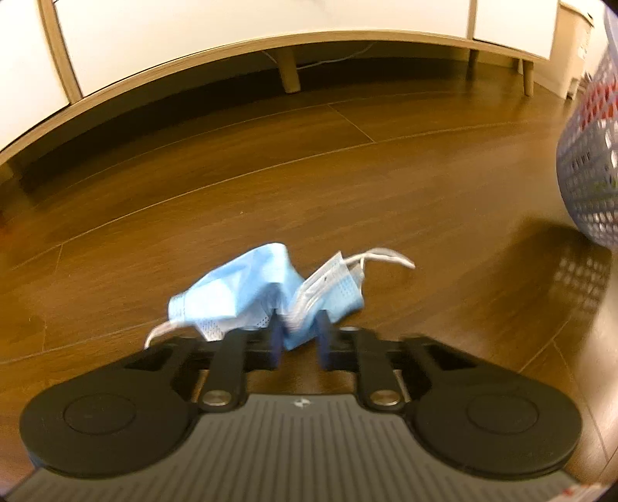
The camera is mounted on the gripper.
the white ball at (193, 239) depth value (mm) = White ball not visible.
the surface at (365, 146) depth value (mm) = 334
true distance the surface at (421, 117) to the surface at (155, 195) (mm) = 394
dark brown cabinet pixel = Dark brown cabinet not visible.
